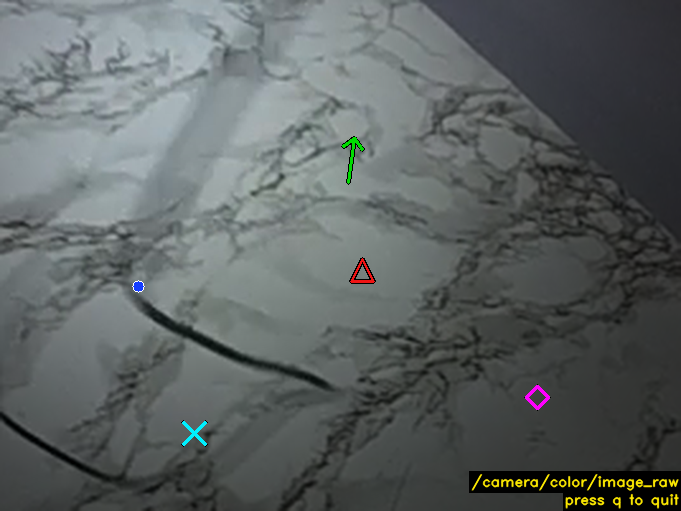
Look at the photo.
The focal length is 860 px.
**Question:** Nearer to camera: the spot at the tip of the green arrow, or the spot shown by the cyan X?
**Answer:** spot shown by the cyan X

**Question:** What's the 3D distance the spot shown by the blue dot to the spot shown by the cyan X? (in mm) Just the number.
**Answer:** 88

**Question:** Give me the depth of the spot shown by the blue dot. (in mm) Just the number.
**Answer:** 439

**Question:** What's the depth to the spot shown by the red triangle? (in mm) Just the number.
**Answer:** 500

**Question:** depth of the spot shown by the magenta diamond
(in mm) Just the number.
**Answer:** 482

